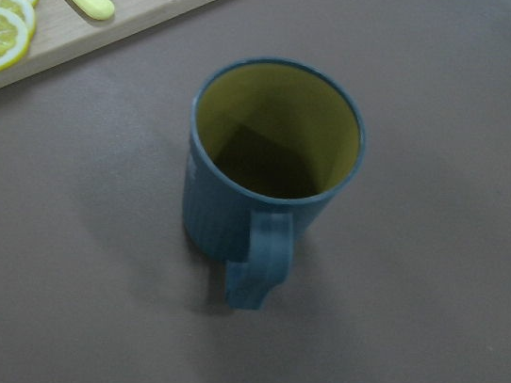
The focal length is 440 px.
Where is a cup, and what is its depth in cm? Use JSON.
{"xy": [277, 139], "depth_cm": 26.2}
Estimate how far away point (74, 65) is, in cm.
32.5
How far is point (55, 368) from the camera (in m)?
0.222
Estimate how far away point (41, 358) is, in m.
0.223
